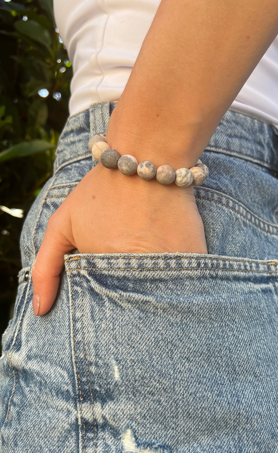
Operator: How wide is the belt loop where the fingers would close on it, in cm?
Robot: 1.2cm
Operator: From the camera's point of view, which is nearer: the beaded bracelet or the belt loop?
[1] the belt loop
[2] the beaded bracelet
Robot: 2
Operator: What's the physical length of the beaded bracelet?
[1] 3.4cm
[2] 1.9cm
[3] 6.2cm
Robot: 3
